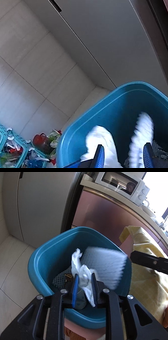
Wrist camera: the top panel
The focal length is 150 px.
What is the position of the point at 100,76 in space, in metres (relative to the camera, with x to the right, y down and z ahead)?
(0.129, -0.059, 1.190)

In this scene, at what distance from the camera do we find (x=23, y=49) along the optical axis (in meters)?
1.167

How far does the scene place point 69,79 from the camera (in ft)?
4.591

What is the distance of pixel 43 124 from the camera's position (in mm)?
1373

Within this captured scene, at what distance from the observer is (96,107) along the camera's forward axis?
26.8cm

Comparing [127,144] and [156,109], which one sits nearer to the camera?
[156,109]

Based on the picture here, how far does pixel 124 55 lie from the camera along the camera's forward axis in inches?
27.65

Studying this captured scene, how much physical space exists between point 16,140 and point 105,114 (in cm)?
104.6

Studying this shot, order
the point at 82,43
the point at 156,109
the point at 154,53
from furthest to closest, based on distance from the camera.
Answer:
the point at 82,43
the point at 154,53
the point at 156,109

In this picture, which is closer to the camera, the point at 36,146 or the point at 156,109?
the point at 156,109

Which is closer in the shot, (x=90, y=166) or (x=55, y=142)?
(x=90, y=166)

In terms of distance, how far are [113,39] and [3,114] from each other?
1.071 metres

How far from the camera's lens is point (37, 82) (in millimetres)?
1283

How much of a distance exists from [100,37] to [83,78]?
28.80 inches

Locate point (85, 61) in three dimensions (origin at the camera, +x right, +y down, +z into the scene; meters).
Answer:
(0.010, -0.172, 1.166)

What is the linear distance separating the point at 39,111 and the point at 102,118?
3.796 feet

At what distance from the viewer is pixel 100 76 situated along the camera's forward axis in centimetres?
120.3

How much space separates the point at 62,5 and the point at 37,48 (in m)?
0.557

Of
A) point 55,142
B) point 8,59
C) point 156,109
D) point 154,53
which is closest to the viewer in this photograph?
point 156,109

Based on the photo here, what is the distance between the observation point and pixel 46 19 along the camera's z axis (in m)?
1.036

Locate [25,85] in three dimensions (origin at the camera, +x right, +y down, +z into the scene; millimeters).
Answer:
(-498, -8, 1236)

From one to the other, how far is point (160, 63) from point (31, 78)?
1.027 meters

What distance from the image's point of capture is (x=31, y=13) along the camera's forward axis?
3.642 ft
